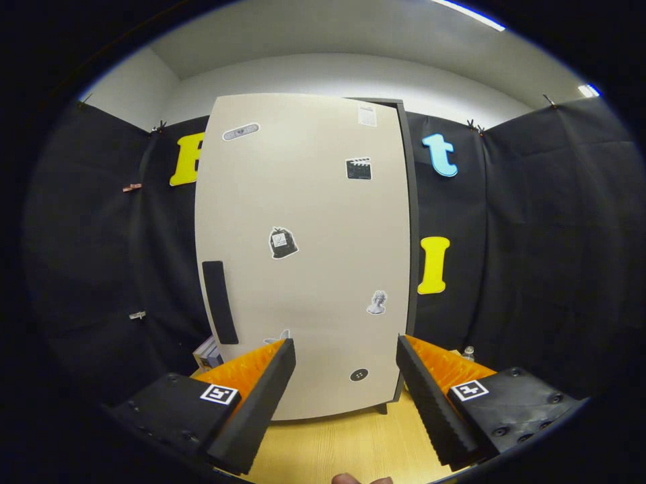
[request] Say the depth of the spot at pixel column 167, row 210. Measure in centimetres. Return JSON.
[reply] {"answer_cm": 87.5}
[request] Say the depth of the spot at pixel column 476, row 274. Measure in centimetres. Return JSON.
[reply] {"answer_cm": 89.9}
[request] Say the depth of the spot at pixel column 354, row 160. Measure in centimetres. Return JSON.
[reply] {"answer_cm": 32.5}
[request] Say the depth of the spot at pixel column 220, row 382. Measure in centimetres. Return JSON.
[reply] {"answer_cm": 8.0}
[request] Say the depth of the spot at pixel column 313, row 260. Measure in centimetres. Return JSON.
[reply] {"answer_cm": 31.1}
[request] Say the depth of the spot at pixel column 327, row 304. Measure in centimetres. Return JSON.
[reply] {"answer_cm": 31.7}
